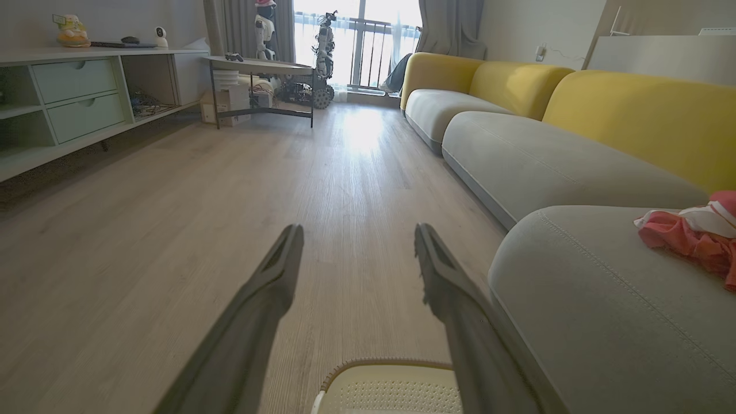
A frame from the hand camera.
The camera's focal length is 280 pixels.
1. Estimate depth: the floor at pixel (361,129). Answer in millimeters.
2378 millimeters
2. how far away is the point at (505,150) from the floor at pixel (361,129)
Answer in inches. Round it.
57 inches
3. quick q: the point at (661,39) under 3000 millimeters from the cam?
yes
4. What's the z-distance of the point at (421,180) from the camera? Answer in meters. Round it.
1.52 meters
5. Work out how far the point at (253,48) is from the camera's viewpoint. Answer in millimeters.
2990 millimeters
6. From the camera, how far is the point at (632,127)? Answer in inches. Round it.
44 inches
